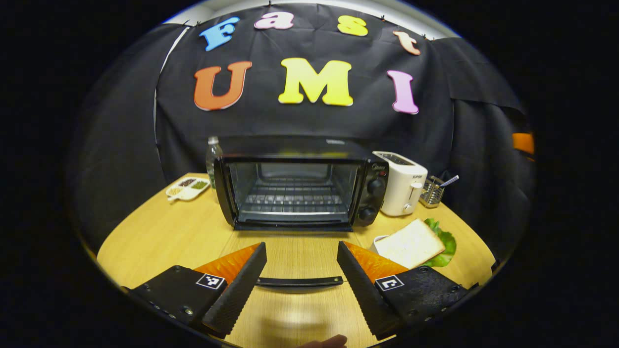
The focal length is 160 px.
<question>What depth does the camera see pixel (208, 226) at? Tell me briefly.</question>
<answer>12.1 in, roughly.</answer>
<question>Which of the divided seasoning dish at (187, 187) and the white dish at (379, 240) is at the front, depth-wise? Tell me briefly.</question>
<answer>That's the white dish.</answer>
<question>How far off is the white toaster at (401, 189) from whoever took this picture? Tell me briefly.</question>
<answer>Looks like 13.6 in.</answer>
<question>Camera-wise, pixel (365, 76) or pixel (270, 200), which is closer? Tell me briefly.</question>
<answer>I'd say pixel (270, 200).</answer>
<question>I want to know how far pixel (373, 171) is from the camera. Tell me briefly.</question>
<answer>Depth: 10.6 in.</answer>
